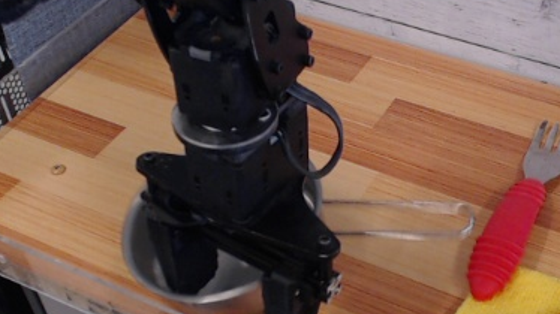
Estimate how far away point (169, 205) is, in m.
0.392
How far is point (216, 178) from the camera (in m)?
0.352
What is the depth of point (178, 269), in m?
0.406
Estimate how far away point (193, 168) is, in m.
0.356
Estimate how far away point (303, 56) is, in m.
0.345
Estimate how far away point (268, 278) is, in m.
0.366
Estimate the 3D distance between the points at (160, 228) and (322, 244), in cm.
7.9
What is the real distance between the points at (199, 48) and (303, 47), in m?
0.044
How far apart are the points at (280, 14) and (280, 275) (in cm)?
10.6
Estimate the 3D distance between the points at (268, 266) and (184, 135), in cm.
7.3
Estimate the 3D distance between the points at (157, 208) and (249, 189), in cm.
5.8
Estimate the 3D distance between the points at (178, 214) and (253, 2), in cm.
13.0
